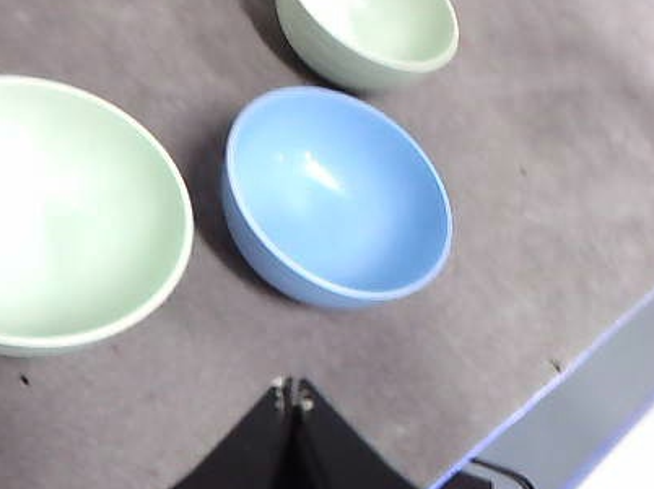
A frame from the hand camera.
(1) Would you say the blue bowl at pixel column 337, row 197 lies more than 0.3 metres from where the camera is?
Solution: Yes.
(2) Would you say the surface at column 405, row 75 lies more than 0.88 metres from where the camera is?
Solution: No.
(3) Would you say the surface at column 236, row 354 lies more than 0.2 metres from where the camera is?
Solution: Yes.
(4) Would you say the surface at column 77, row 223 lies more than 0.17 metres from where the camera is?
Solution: Yes.
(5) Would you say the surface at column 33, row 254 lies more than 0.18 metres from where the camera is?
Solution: Yes.
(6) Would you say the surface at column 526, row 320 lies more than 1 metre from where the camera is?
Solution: No.
